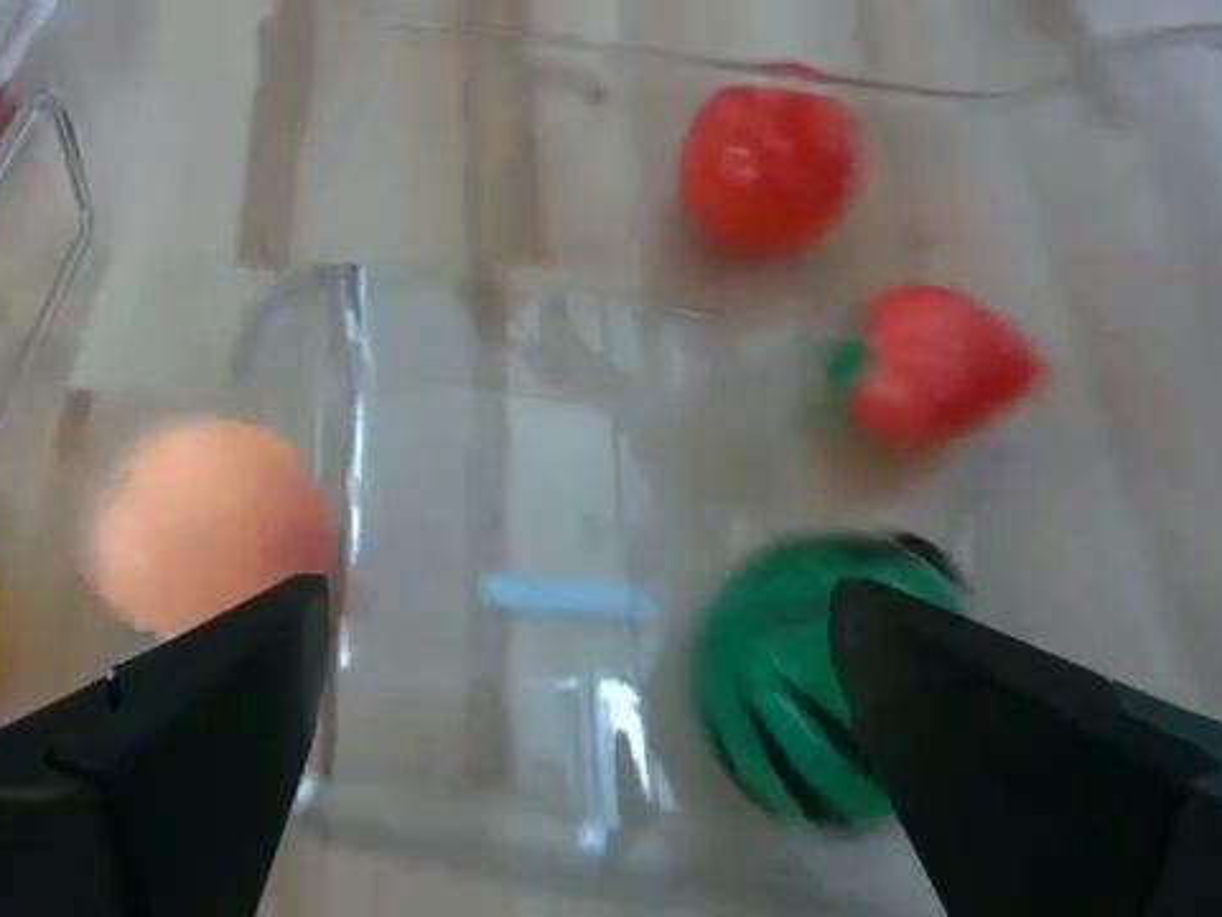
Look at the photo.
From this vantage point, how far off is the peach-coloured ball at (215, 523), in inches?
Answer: Approx. 7.1 inches.
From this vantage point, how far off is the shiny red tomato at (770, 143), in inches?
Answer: Approx. 9.3 inches.
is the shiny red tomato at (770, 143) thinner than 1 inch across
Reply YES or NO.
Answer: NO.
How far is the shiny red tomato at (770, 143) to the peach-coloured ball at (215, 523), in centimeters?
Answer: Approx. 18.4 centimeters.
